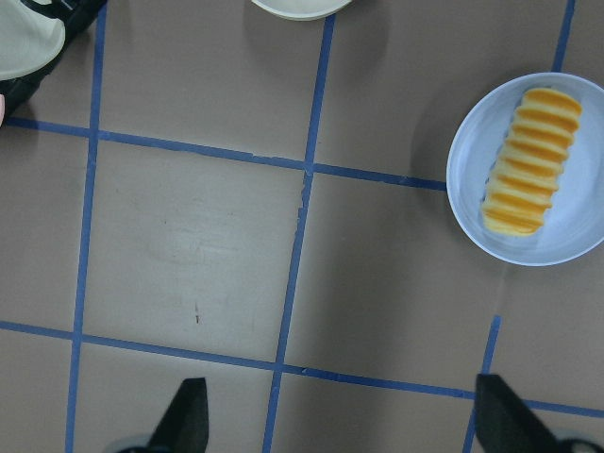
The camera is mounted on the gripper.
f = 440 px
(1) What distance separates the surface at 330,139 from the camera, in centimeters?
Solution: The surface at 330,139 sits about 47.8 centimeters away.
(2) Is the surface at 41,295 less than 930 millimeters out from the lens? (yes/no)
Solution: yes
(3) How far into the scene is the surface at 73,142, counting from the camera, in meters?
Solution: About 0.485 meters from the camera.
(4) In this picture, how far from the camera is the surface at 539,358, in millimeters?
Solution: Around 512 millimeters.
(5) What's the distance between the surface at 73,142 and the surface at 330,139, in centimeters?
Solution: About 28.6 centimeters.
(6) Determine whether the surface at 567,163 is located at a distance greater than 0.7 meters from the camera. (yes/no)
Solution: no
